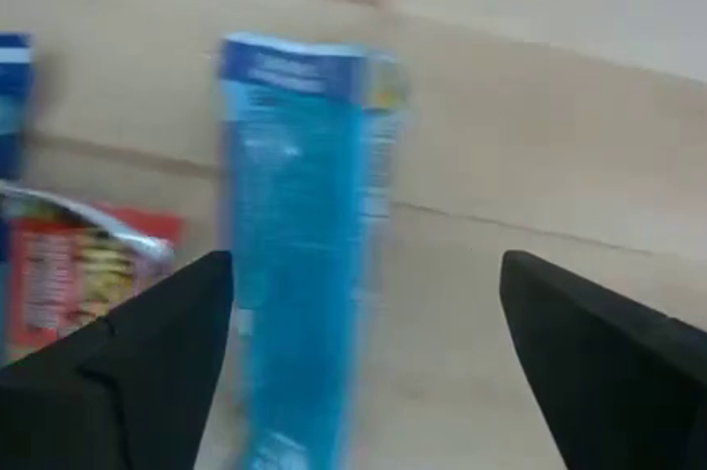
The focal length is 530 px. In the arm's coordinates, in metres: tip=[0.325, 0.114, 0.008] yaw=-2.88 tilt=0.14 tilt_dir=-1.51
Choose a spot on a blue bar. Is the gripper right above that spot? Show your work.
Blue bar: at (297, 226)
Spot straight below the gripper: (358, 232)
Error right in the picture ≈ -0.016 m
Error up in the picture ≈ 0.007 m
Picture right, in the arm's axes = (cos(yaw), sin(yaw)) = (cos(-2.88), sin(-2.88)) = (-0.966, -0.259)
Picture up, in the arm's axes = (-sin(yaw), cos(yaw)) = (0.259, -0.966)
Move = error right · picture right + error up · picture up = -0.016 · (-0.966, -0.259) + 0.007 · (0.259, -0.966) = (0.017, -0.003) m
Target = tip + move = (0.325, 0.114) + (0.017, -0.003) = (0.342, 0.111) m
Distance to move = √(0.017² + (-0.003)²) = 0.017 m
Lined up (within 0.02 m)? 0.017 < 0.02, so yes
